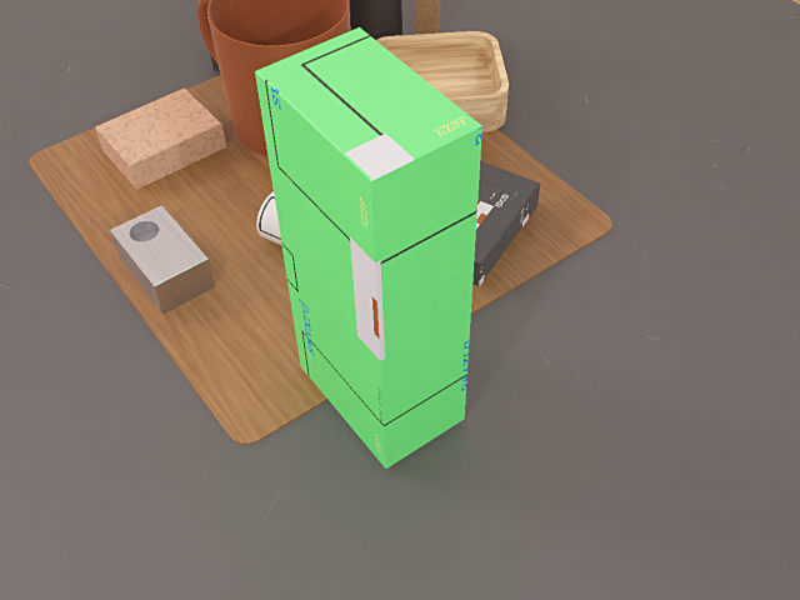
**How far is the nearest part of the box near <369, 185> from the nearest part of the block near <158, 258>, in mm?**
87

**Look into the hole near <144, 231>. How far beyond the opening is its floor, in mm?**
8

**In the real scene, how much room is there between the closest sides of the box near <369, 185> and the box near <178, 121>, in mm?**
200

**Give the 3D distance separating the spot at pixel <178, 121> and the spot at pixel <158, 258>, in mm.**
138

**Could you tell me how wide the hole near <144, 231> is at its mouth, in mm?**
19

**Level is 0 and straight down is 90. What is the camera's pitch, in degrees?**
49

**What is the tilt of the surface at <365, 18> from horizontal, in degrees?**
90

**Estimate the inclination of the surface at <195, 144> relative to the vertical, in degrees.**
1

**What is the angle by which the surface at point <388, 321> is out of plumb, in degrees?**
0

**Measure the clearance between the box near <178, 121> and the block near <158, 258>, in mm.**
52

